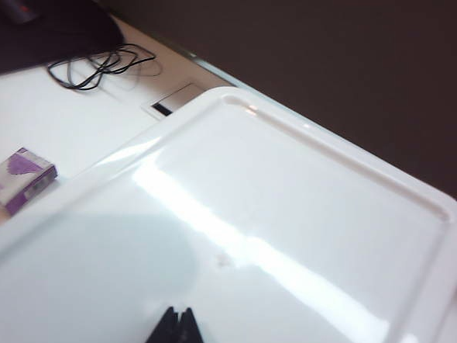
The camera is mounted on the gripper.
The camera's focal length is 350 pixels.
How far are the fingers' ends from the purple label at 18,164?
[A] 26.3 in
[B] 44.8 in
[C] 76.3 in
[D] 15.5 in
[D] 15.5 in
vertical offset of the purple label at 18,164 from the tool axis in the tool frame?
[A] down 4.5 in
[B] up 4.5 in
[A] down 4.5 in
